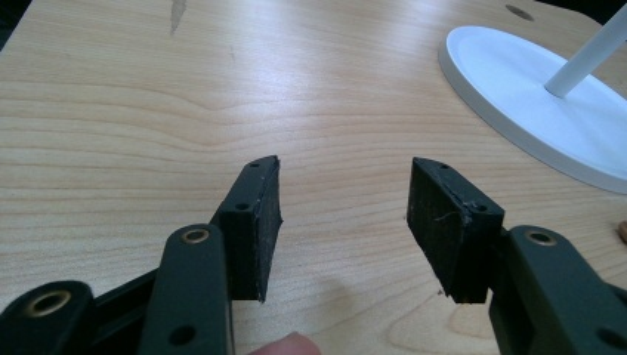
Along the camera's viewing axis, pixel <434, 53> is 28.4 cm out.
From the viewpoint of this photo, pixel <302, 235> is 13.0 cm away.
The distance between the lens and pixel <395, 329> is 11.6 cm.
